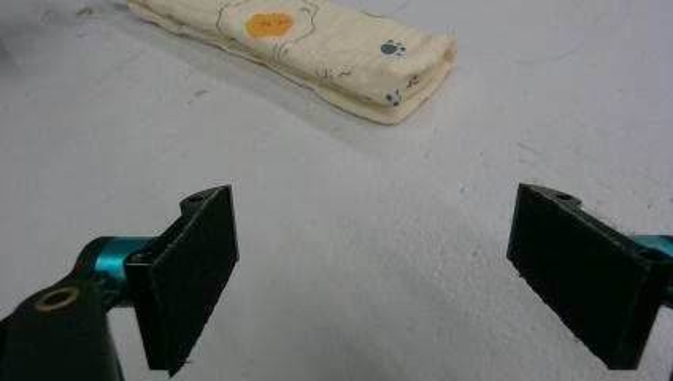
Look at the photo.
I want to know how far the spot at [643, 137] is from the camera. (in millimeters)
Depth: 169 millimeters.
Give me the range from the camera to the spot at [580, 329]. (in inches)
It's roughly 3.0 inches from the lens.
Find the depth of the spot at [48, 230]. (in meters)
The spot at [48, 230] sits about 0.187 meters away.
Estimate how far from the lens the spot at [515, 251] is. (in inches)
3.9 inches.
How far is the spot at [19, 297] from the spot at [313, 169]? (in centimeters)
Roughly 15.5 centimeters in a straight line.
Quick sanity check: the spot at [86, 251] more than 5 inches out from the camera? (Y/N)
N.
